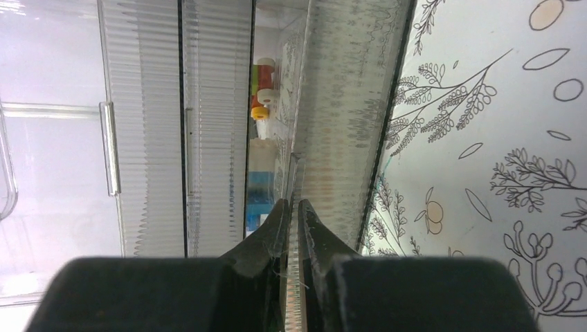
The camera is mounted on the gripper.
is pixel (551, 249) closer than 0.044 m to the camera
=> No
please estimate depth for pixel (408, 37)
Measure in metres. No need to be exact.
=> 0.14 m
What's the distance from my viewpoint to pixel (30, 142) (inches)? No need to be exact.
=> 13 in
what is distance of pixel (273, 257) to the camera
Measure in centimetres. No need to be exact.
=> 8 cm
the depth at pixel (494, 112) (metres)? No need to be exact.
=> 0.09 m
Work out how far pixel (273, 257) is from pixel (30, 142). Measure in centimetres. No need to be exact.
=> 40 cm
